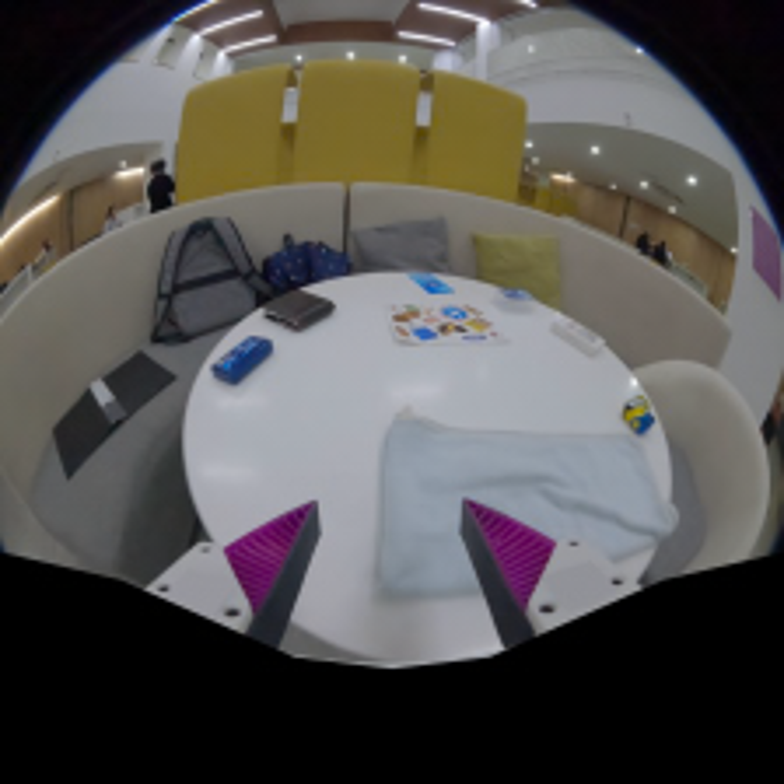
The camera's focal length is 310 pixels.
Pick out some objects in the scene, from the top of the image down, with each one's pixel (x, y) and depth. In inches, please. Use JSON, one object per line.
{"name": "gray cushion", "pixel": [418, 246], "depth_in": 46.1}
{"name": "yellow-green cushion", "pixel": [530, 264], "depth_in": 45.8}
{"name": "navy blue patterned bag", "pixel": [292, 267], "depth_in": 41.2}
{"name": "gray backpack", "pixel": [208, 278], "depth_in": 35.8}
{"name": "blue packet", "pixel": [428, 281], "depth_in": 28.9}
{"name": "dark brown wallet", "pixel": [299, 309], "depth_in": 20.9}
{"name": "sticker sheet", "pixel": [411, 323], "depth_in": 22.1}
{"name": "white box", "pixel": [586, 341], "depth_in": 21.5}
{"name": "blue pencil case", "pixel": [253, 351], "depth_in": 16.7}
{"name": "yellow and blue packet", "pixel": [638, 418], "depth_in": 14.7}
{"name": "light blue cloth", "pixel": [600, 491], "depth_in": 11.4}

